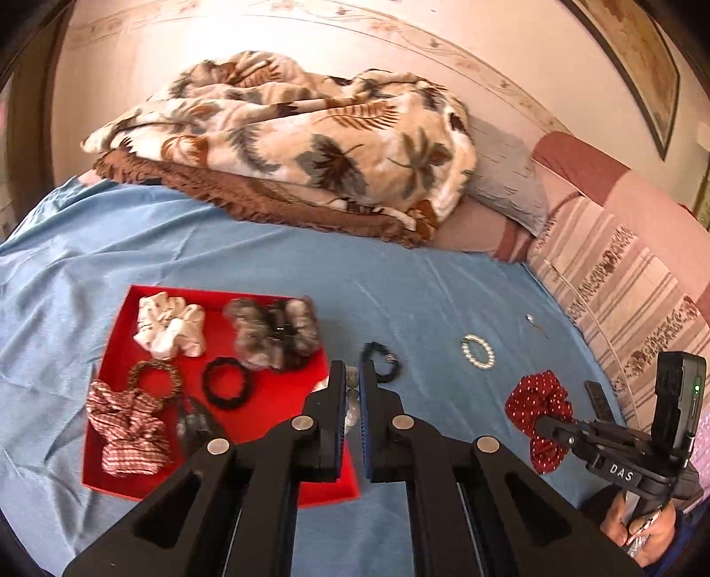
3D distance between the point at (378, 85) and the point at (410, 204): 35.0 cm
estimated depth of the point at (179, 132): 40.5 cm
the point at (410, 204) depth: 58.6 cm
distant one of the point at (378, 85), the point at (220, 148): The point at (378, 85)
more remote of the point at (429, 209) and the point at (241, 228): The point at (429, 209)
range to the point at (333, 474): 6.1 cm
